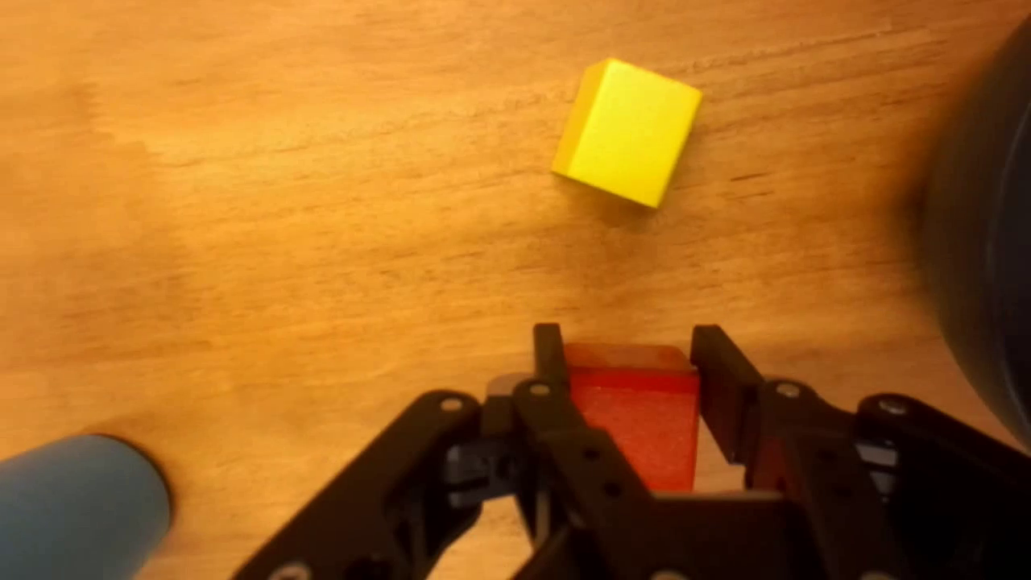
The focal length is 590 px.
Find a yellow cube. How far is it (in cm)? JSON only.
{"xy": [635, 107], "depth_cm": 16.3}
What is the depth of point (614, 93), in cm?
16.2
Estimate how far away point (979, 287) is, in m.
0.134
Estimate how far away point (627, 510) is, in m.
0.083
